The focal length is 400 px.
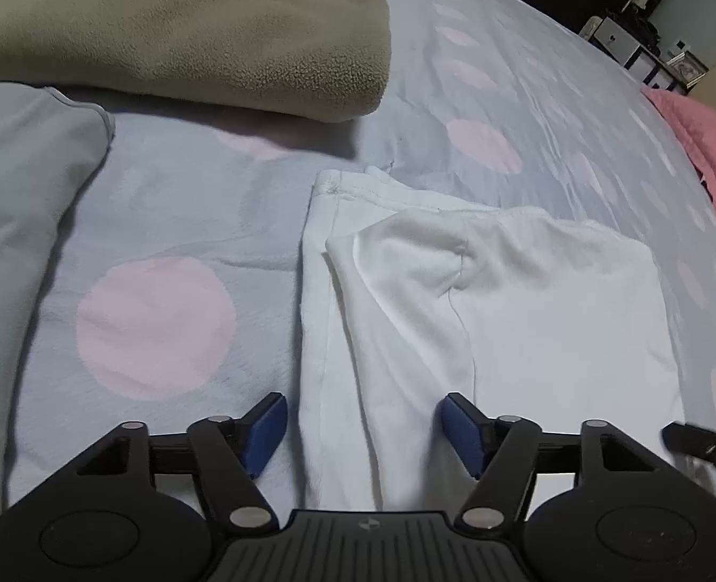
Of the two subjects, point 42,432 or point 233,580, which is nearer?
point 233,580

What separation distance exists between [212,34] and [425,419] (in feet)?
0.75

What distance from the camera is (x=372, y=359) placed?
153 mm

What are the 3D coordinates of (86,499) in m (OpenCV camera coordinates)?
(-0.051, 0.038, 0.054)

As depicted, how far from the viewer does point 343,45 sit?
19.7 cm

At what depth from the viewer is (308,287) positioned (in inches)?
6.61

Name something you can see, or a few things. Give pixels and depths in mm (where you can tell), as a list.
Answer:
- folded beige fleece (164, 27): 176 mm
- white garment (499, 304): 199 mm
- folded grey garment (5, 197)

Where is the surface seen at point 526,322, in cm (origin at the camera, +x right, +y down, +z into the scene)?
(9.0, 1.6, 19.9)

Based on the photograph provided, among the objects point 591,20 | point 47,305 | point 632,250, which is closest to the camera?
point 47,305

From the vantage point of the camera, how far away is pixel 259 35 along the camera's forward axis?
190 millimetres

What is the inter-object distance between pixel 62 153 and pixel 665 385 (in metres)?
0.38

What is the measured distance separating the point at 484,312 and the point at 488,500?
0.455ft

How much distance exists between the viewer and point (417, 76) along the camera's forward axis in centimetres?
33.8

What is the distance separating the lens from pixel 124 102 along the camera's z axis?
20.4cm

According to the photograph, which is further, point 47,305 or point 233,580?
point 47,305

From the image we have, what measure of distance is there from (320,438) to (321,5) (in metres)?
0.26

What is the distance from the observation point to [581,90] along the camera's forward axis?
57.7cm

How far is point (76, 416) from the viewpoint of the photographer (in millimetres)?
121
